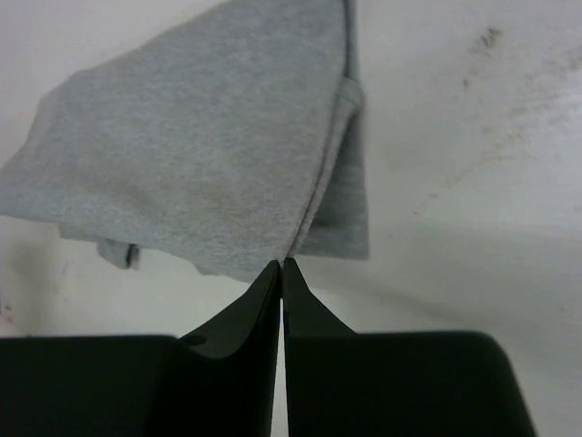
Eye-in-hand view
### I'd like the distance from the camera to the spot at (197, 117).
24.9 cm

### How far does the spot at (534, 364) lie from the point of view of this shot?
14.7 cm

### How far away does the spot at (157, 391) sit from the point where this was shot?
3.1 cm

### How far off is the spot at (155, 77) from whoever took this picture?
27.7 cm

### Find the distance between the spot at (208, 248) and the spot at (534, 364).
17.0 cm

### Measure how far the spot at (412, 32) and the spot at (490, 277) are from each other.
11.4 cm

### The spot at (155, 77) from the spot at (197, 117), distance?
6.0 cm

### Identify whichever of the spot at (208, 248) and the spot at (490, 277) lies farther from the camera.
The spot at (208, 248)

